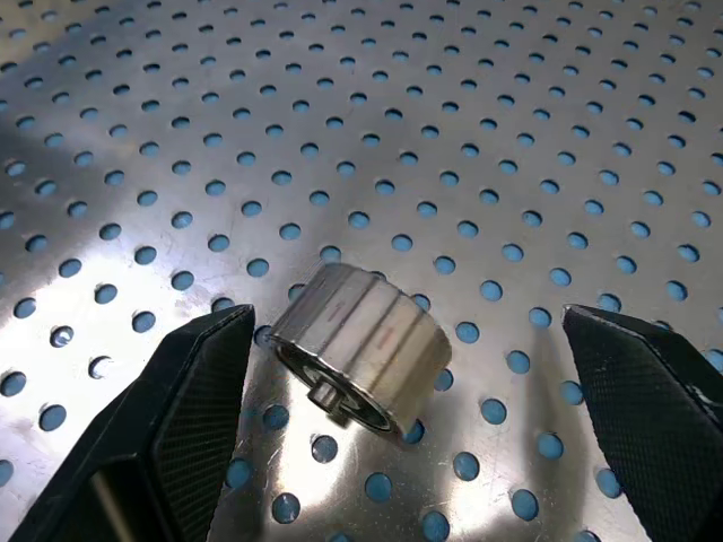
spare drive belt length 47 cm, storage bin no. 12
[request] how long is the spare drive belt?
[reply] 47 cm
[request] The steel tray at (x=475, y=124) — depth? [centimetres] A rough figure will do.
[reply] About 16 cm.
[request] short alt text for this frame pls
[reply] Ridged metallic cylinder on a perforated surface
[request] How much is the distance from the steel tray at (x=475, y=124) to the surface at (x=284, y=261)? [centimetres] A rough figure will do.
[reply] About 9 cm.
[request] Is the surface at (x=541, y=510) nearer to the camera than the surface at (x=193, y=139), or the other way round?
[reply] The surface at (x=541, y=510).
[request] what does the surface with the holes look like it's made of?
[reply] It looks like bare, shiny sheet metal.
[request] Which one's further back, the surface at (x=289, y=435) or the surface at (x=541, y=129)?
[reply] The surface at (x=541, y=129).
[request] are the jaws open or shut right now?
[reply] The jaws are open, with a gap between them.
